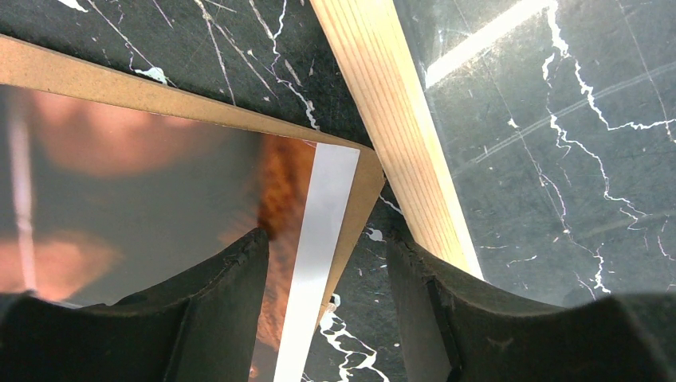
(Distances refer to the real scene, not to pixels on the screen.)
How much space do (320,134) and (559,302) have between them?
0.14 metres

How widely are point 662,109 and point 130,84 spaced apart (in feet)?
0.59

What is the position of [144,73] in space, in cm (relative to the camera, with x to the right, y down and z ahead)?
(-6.4, -4.2, 11.7)

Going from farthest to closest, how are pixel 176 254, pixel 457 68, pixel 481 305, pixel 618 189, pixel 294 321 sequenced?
pixel 294 321 → pixel 176 254 → pixel 618 189 → pixel 457 68 → pixel 481 305

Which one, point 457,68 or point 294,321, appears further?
point 294,321

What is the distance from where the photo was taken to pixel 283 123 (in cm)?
12.3

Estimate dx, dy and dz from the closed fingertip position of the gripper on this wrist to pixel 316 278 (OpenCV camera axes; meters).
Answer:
(-0.005, 0.022, 0.014)

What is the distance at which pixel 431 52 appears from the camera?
0.356 feet

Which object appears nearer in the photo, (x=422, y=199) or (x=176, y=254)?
(x=422, y=199)

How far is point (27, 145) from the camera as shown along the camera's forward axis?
0.13 m

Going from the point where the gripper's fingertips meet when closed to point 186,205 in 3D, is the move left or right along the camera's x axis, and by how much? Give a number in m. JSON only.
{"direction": "left", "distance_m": 0.059}

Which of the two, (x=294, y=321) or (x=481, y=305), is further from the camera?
(x=294, y=321)

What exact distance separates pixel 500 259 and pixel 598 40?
9.2 cm

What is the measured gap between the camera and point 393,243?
5.15 inches

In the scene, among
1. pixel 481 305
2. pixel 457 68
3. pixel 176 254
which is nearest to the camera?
pixel 481 305

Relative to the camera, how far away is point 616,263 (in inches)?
5.99

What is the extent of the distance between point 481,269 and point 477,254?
10mm

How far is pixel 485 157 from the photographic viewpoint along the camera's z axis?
5.02 inches

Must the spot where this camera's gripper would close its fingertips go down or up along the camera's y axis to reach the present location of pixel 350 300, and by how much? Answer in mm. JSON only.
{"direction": "down", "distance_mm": 36}

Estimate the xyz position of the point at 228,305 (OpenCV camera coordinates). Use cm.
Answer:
(-2.8, 3.0, 9.1)

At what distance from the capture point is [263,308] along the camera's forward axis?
178 millimetres

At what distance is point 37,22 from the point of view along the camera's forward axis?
110 millimetres

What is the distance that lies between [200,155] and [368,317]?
118mm

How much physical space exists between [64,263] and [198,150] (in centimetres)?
10.3

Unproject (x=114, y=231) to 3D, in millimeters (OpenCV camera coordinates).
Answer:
(-98, 17, 154)

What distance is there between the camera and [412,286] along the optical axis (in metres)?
0.10

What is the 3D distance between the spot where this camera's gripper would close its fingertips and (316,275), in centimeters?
2.5
